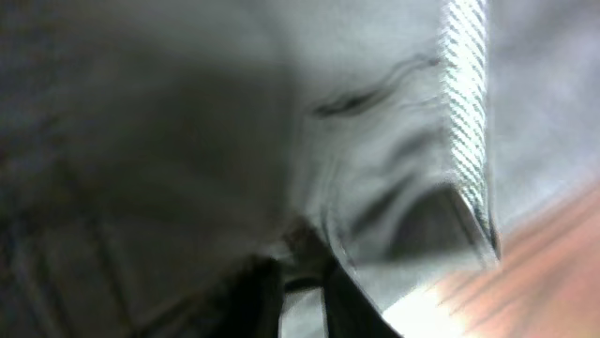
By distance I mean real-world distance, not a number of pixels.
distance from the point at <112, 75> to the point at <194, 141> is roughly 2.7 cm
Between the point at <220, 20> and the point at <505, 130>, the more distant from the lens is the point at <505, 130>.
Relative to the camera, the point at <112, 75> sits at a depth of 8.0 cm.
